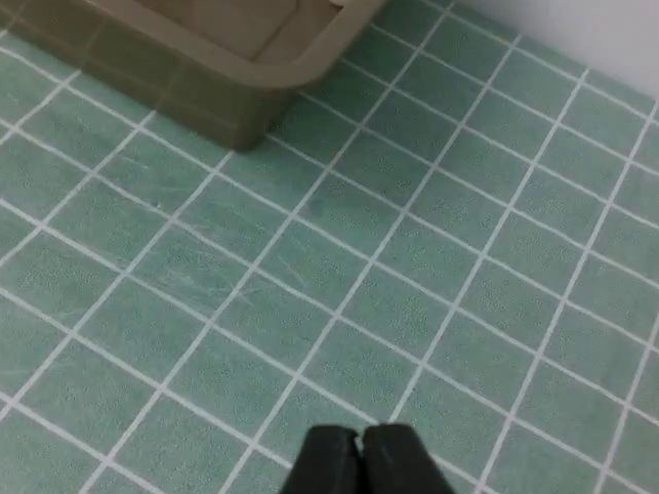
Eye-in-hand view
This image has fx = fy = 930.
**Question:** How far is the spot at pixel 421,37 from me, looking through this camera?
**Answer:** Approximately 58.9 centimeters

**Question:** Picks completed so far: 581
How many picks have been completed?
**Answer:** 581 picks

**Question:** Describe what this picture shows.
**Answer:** A brownish open container sits at the top left of a green surface marked with a pale grid, with dark gripper tips showing at the bottom edge.

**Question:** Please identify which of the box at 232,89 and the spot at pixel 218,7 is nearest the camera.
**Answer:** The box at 232,89

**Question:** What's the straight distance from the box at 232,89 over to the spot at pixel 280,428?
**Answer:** Approximately 16.1 centimeters

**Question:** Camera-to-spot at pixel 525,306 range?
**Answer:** Approximately 48.6 centimeters

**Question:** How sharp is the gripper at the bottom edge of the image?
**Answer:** The dark gripper tips at the bottom look soft and out of focus.

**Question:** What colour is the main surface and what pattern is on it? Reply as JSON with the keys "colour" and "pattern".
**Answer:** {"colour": "green", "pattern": "grid of pale lines"}

